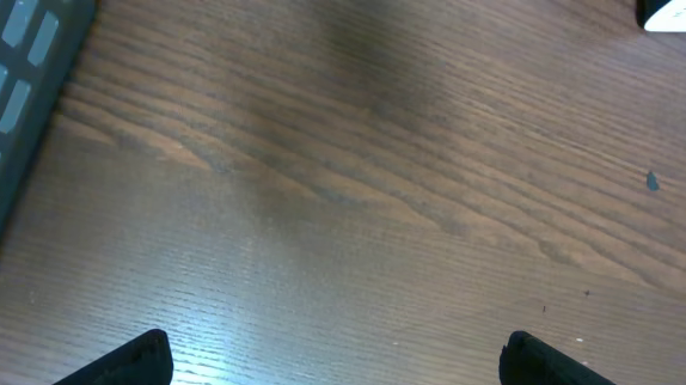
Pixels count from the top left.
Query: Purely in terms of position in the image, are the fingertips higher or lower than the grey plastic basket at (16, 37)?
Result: lower
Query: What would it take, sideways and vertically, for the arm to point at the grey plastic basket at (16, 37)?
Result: 5.4 inches to the left, then 2.7 inches up
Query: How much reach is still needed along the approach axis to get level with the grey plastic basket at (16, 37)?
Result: 4.5 inches
